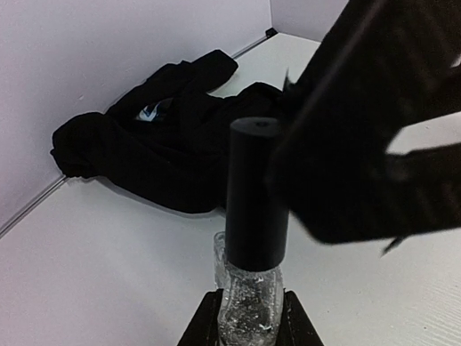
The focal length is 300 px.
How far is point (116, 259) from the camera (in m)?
0.343
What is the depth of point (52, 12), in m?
0.369
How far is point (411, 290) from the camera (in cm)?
27.1
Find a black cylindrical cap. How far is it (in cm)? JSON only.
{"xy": [257, 218], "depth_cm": 6.6}
